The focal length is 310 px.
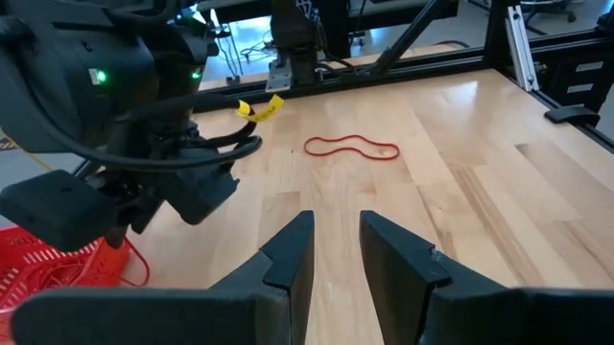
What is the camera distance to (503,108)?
47.2 centimetres

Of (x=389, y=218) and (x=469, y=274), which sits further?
(x=389, y=218)

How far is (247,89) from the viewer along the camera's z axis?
2.159ft

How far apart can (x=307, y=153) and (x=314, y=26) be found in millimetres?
246

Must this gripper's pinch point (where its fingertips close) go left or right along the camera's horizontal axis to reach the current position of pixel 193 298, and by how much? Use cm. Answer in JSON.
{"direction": "left", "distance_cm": 2.3}

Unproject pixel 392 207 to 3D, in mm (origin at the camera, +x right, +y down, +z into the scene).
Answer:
(93, 36, 349)

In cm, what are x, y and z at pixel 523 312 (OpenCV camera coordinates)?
(2.5, 1.6, 3.6)

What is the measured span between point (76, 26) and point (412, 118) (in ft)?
1.43

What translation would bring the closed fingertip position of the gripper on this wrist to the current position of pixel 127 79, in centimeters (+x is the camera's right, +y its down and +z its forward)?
(-11.4, -7.4, 6.6)

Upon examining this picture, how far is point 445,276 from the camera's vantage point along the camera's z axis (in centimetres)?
6.2

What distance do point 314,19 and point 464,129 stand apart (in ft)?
1.03

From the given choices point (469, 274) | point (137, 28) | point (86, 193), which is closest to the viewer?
point (469, 274)

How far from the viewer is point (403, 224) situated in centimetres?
32.7

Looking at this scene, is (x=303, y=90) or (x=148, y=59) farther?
(x=303, y=90)

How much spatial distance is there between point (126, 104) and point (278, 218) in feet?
0.71

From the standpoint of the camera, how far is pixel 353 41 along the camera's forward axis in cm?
90.0

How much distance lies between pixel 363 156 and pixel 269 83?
0.992 ft

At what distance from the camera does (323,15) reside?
2.789 ft

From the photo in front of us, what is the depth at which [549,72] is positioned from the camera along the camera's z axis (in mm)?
584

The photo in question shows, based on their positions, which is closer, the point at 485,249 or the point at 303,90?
the point at 485,249

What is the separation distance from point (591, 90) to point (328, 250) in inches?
25.22

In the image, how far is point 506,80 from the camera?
53.9cm

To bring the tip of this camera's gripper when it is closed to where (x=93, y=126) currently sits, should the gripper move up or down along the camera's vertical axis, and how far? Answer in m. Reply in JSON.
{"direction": "up", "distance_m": 0.045}

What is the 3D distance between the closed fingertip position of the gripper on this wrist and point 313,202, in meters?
0.27

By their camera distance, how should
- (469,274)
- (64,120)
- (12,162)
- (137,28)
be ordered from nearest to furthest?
(469,274), (64,120), (137,28), (12,162)

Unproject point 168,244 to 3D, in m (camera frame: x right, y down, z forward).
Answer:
(-0.163, 0.080, 0.358)

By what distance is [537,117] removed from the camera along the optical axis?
440 mm
